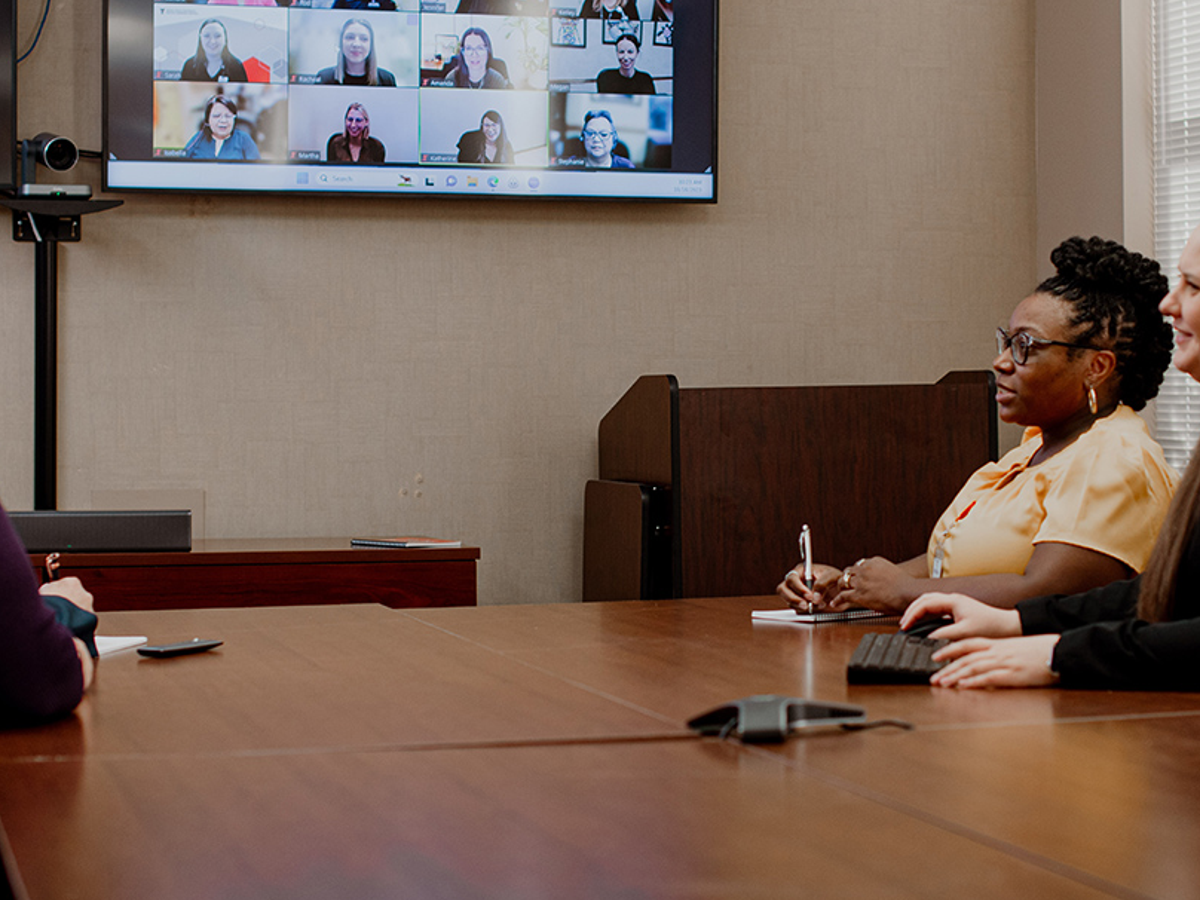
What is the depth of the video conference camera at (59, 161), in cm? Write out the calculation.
Edges: (18, 189), (92, 189)
Actual size: about 17.8 cm
Apparent size = 92 - 18 = 74 px
Focal length: about 1570 px
Depth = focal length * actual size / apparent size = 1570 * 17.8 / 74 = 377.6 cm
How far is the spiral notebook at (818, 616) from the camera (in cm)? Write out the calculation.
Edges: (751, 616), (885, 616)
Actual size: about 22.2 cm
Apparent size = 885 - 751 = 134 px
Depth = focal length * actual size / apparent size = 1570 * 22.2 / 134 = 260.1 cm
